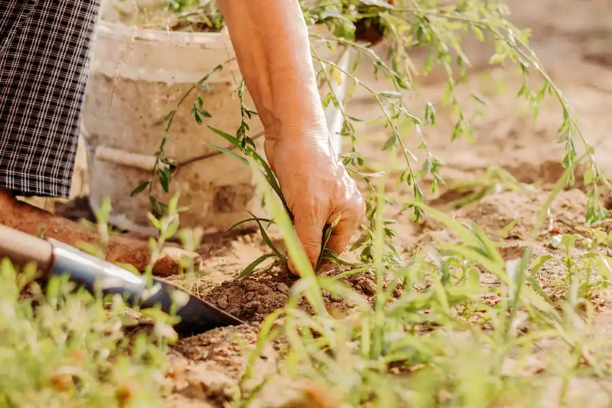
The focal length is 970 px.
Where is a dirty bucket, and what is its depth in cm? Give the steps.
Location: (149, 98)
Edges: (98, 27), (239, 219)
Size in the image = √((239 − 98)² + (219 − 27)²) = 238 px
Actual size ≈ 27.8 cm
Distance = focal length × actual size / size in the image = 970 × 27.8 / 238 = 113.3 cm
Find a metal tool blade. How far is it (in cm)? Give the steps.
Location: (137, 290)
Edges: (54, 256), (241, 324)
Size in the image = √((241 − 54)² + (324 − 256)²) = 199 px
Actual size ≈ 16.2 cm
Distance = focal length × actual size / size in the image = 970 × 16.2 / 199 = 79.0 cm
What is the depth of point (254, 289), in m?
0.895
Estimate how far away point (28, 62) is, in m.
1.032
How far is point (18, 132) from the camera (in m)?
1.036
